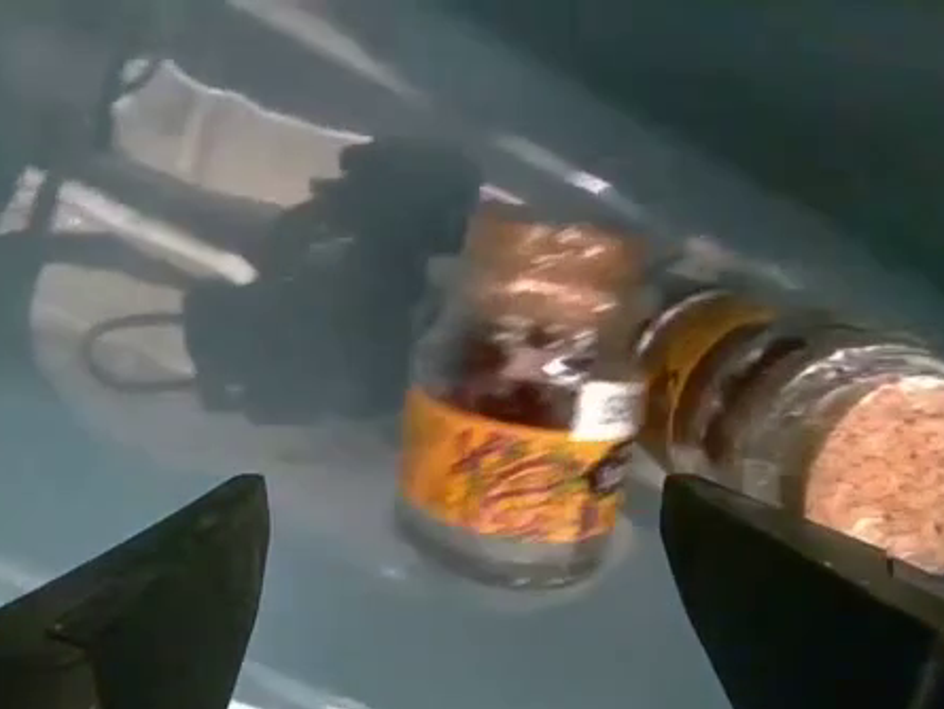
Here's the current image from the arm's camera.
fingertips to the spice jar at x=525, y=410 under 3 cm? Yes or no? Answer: Yes.
